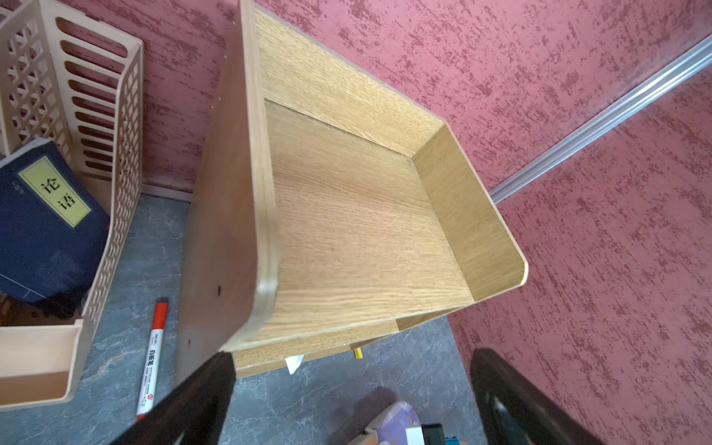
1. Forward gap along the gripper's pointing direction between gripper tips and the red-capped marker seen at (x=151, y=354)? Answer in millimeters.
178
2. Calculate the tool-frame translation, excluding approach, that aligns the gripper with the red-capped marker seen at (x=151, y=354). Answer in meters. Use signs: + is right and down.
-0.291, 0.237
